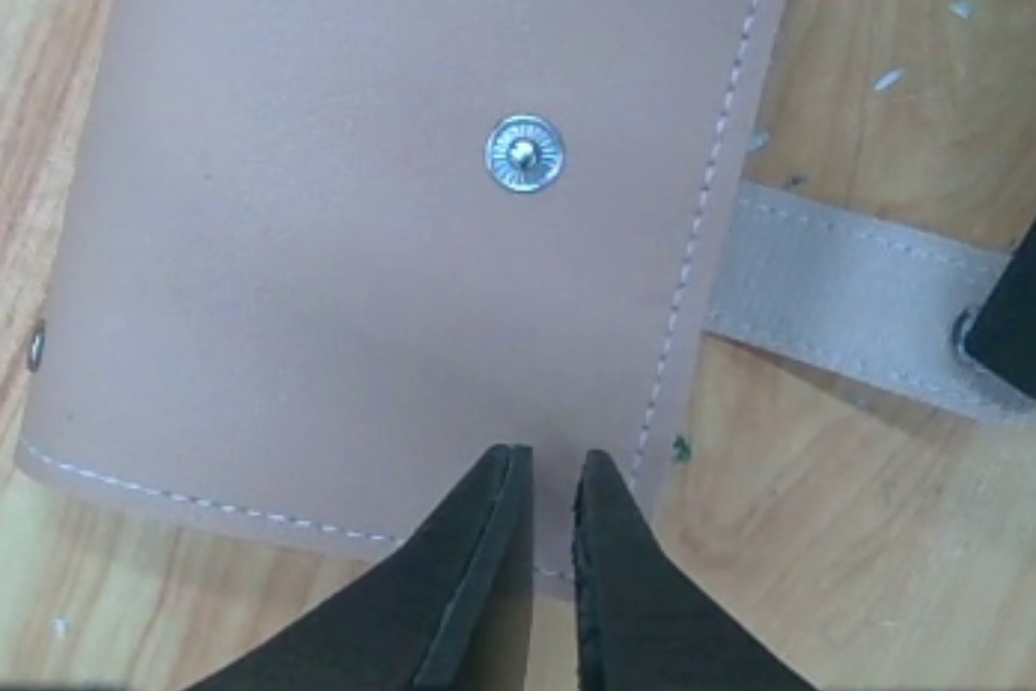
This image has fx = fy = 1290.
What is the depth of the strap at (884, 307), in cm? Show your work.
Real size ≈ 2.3 cm
Opposite edges: (863, 383), (907, 229)
Apparent size = √((907 − 863)² + (383 − 229)²) = 160 px
Depth = focal length × real size ÷ apparent size = 1290 × 2.3 ÷ 160 = 18.5 cm
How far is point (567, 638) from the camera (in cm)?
18.7
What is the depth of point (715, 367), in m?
0.18
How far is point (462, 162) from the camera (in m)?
0.14
